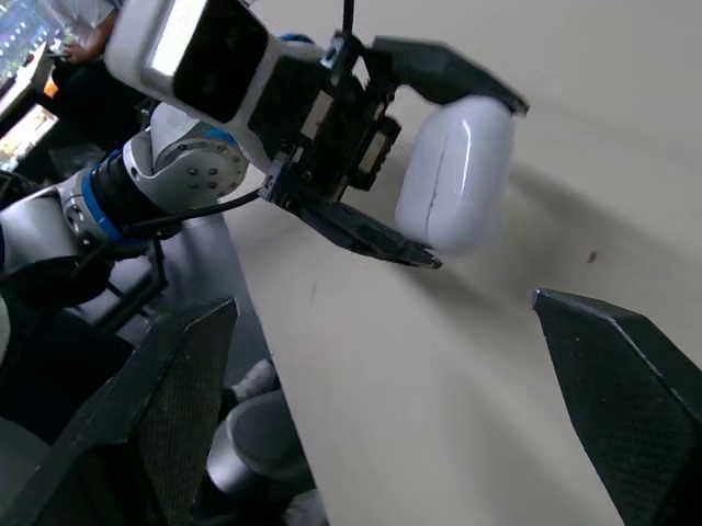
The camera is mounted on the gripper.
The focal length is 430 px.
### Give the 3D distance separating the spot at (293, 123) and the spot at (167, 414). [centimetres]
14.3 cm

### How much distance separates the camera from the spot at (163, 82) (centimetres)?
15.1 cm

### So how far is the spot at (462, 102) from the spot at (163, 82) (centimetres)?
10.4 cm

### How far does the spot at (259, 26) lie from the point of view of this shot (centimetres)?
16.4 cm

